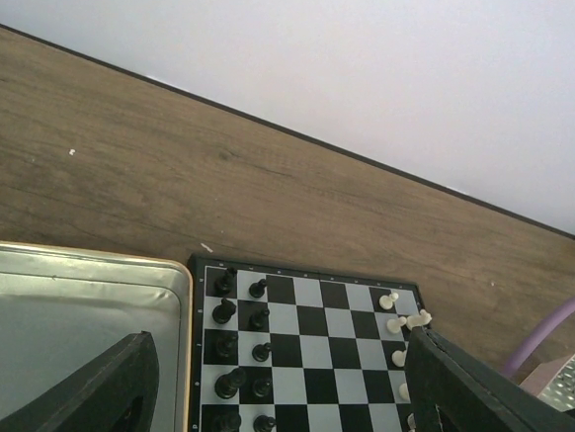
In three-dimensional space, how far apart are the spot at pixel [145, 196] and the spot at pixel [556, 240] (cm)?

73.0cm.

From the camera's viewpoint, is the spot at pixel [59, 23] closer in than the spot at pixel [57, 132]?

No.

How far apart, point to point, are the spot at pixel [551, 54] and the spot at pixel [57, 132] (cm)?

62.9cm.

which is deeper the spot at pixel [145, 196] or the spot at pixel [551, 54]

The spot at pixel [551, 54].

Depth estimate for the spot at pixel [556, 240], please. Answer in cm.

72.7cm.

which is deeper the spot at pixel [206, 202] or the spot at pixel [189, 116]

The spot at pixel [189, 116].

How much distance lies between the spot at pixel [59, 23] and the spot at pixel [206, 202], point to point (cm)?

32.5cm.

